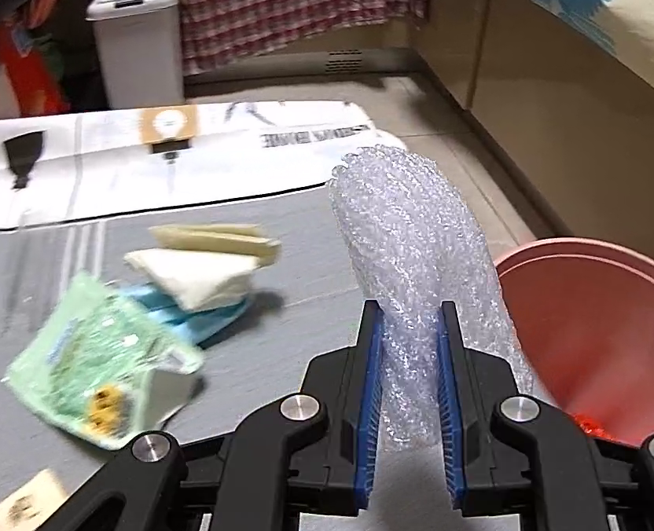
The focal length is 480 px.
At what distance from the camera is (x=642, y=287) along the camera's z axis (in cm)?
39.8

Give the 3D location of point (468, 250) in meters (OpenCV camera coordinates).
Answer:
(0.039, -0.004, 0.131)

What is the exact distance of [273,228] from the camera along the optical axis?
375 millimetres

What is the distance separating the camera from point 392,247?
0.419 feet

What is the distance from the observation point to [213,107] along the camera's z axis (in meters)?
0.463

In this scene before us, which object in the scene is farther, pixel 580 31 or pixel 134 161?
pixel 580 31

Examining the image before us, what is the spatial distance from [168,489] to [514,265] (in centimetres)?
39.1

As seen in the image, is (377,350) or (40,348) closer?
(377,350)

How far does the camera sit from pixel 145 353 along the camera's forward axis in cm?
27.3

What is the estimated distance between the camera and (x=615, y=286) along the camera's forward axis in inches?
16.44

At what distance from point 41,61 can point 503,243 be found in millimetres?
947

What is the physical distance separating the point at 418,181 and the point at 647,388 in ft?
1.413

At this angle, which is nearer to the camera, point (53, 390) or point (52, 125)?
point (53, 390)

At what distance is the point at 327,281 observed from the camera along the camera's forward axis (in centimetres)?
33.4

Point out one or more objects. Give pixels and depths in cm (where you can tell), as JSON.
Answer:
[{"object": "blue packet", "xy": [203, 318], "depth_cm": 29.0}, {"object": "white pedal bin", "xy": [136, 35], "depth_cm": 85.3}, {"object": "small tan card", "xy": [21, 507]}, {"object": "pink bin", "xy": [632, 311], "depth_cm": 41.5}, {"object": "green wrapper", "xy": [96, 365], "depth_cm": 26.2}, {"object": "white tissue", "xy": [193, 274], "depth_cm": 28.5}]

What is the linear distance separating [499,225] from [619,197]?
308mm

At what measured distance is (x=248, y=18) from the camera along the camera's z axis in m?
1.071

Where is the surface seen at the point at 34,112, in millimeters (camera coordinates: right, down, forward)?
(-544, -246, 733)
